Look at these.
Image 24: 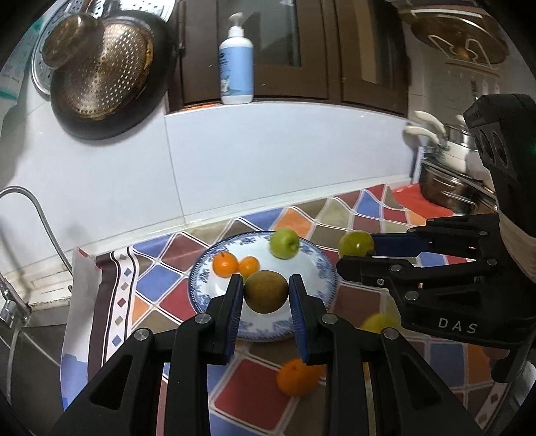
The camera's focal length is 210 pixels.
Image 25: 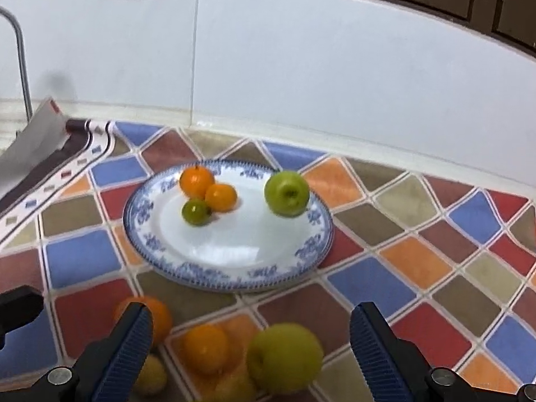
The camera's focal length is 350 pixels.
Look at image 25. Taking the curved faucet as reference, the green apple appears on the right side in the photo.
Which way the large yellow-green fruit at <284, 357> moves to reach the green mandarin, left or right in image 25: left.
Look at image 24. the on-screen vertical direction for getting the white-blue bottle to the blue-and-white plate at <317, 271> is down
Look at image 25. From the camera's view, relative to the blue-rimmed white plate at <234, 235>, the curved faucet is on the left.
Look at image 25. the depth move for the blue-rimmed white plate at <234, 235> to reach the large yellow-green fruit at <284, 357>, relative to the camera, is closer
